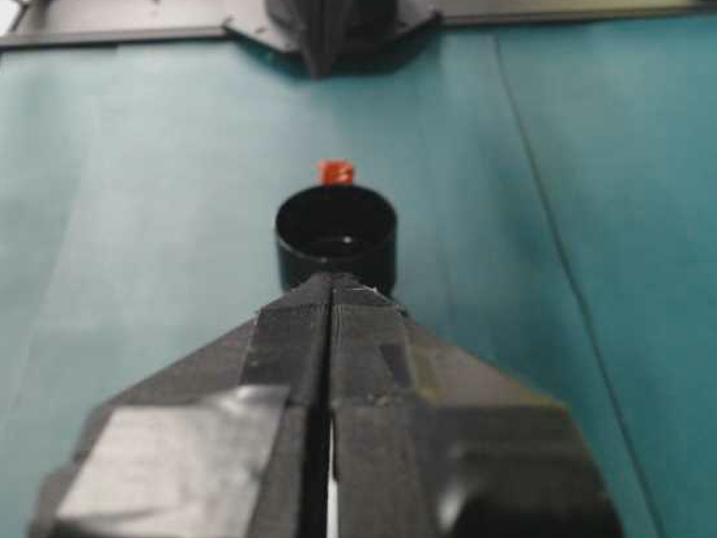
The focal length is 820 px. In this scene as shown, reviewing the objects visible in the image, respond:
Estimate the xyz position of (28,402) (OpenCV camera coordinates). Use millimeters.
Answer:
(-183, 74, 449)

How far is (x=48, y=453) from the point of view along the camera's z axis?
1.384 feet

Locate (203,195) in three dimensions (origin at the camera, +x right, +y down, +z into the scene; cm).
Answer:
(-11.1, -5.3, 58.9)

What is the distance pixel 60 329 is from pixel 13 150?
21.9 centimetres

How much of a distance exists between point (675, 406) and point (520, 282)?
0.402ft

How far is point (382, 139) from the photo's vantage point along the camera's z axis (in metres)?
0.638

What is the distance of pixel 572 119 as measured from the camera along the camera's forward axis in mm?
652

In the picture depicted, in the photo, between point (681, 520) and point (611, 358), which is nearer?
point (681, 520)

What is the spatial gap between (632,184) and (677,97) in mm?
140

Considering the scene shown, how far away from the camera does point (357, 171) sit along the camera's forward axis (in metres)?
0.606

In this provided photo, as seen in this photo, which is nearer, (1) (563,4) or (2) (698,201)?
(2) (698,201)

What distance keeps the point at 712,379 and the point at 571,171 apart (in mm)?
205

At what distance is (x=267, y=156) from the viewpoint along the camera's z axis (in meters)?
0.624

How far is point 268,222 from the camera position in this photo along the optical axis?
1.842 ft

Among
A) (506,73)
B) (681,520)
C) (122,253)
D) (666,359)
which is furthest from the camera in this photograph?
(506,73)

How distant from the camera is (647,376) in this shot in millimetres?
448

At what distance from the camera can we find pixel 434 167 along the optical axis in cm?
60.5
